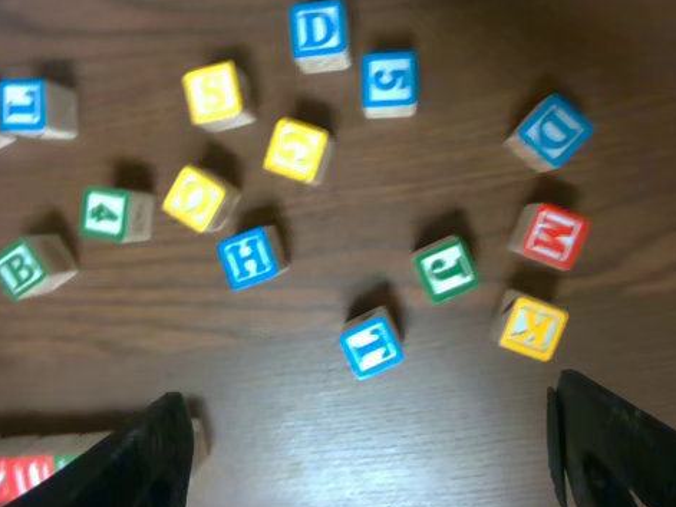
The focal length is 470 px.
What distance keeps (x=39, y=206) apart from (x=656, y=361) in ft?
1.380

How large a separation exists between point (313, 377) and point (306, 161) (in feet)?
0.465

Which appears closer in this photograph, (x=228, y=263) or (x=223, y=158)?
(x=228, y=263)

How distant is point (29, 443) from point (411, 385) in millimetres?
268

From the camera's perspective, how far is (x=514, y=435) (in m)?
0.299

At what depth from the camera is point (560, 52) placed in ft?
0.906

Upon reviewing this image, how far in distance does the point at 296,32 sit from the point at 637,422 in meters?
0.259

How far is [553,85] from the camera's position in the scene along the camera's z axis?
0.278 metres

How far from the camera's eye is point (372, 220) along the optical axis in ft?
0.981

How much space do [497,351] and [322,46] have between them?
214 mm

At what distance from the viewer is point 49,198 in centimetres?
32.6

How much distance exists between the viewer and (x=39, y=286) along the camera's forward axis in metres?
0.304

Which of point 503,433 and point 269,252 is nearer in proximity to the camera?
point 269,252

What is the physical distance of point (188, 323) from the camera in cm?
32.1

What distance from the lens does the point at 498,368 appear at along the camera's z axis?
0.972ft

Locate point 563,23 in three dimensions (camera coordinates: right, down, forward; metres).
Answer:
(0.137, -0.140, 0.275)

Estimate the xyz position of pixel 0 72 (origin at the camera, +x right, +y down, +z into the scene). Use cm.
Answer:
(-22.8, -12.3, 32.3)

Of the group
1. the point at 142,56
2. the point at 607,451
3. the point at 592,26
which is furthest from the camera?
the point at 142,56

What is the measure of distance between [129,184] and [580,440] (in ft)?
1.015

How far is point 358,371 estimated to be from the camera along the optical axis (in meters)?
0.278

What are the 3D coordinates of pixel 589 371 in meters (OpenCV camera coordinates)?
(0.160, 0.075, 0.289)

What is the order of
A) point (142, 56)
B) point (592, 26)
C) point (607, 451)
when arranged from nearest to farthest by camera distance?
point (607, 451) < point (592, 26) < point (142, 56)

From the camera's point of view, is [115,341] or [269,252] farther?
[115,341]
